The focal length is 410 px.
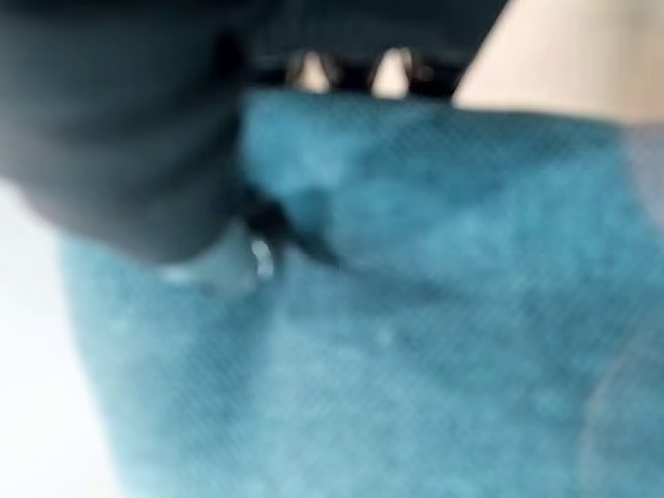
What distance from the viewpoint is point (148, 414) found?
9.7 cm

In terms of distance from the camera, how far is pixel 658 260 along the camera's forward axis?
0.282 feet

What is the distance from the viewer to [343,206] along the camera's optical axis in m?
0.09

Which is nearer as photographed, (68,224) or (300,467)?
(68,224)

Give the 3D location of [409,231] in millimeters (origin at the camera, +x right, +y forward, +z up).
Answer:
(17, 91, 4)

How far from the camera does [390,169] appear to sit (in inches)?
3.50

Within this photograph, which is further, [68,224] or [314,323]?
[314,323]

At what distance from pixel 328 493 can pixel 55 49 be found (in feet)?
0.36

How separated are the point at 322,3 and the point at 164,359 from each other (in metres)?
0.08

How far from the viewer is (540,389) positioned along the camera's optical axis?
9.7 cm

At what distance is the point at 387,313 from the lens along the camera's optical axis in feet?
0.31

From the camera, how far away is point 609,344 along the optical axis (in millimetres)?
94

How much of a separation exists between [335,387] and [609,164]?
77mm

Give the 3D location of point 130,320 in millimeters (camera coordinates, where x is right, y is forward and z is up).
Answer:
(-48, 97, -17)

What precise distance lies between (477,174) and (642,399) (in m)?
0.07

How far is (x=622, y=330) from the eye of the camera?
92 mm

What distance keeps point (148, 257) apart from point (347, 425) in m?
0.07

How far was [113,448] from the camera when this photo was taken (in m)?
0.10

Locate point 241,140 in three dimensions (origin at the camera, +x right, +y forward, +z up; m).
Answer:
(-0.016, 0.074, 0.019)

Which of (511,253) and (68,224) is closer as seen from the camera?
(68,224)
